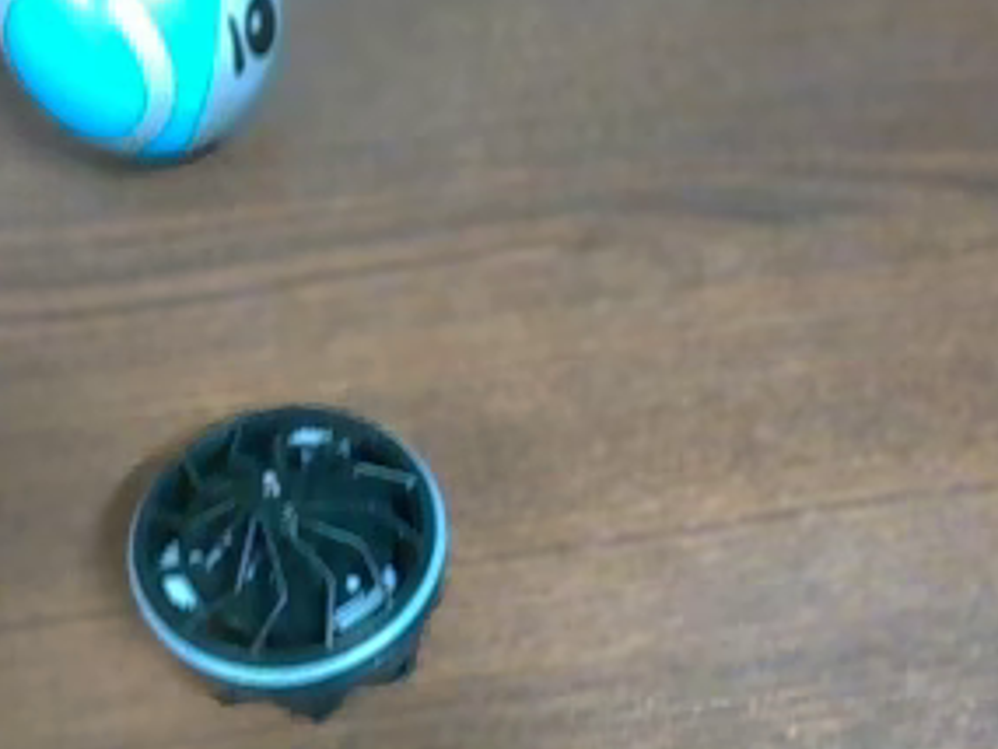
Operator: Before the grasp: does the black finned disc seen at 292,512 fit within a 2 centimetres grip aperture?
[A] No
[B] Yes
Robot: A
